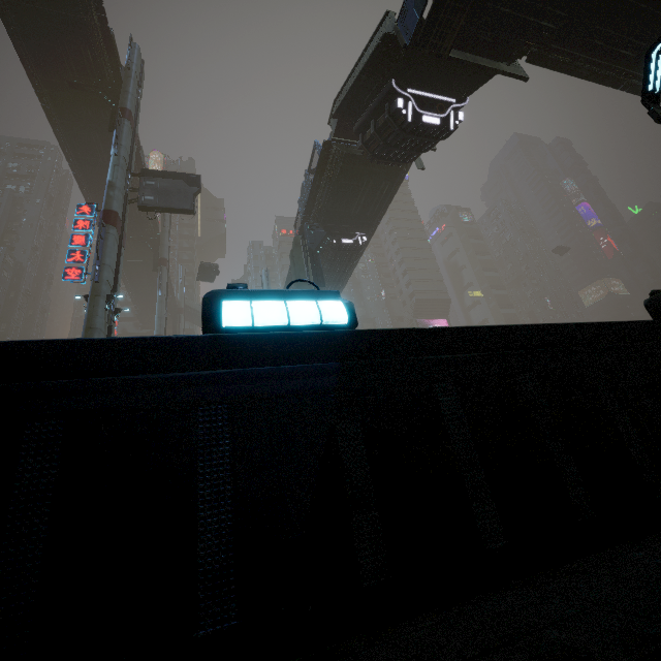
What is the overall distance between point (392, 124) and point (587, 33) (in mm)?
7390

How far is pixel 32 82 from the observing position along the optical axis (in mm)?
23469

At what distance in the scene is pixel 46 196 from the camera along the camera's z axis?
65.3 m

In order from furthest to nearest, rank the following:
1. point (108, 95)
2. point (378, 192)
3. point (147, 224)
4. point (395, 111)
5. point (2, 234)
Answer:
point (2, 234) > point (147, 224) > point (108, 95) > point (378, 192) > point (395, 111)

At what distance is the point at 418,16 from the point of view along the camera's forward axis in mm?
10445

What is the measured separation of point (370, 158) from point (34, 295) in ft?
236

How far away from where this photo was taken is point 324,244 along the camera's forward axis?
2212 centimetres

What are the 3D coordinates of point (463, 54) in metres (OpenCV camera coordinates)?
(4.87, -10.14, 12.12)

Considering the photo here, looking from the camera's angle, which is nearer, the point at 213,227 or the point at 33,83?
the point at 33,83

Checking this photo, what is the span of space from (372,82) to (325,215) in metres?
9.08

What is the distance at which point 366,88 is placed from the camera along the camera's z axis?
14359 millimetres

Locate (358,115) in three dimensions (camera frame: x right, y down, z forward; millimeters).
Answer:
(1403, -10639, 16328)

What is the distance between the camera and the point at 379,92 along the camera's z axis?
14.5 meters

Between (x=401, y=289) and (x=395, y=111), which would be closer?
(x=395, y=111)

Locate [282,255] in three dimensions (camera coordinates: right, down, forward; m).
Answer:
(-9.90, -15.43, 68.12)

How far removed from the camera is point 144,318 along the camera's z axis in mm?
52188

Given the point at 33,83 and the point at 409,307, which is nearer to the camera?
the point at 33,83

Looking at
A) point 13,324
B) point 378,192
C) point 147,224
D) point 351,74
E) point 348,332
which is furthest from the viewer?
point 13,324

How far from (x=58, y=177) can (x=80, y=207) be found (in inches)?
2876

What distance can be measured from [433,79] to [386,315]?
59.2 meters

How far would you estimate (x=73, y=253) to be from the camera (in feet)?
55.4

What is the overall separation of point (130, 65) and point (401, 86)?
2175cm

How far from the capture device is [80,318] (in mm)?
79688
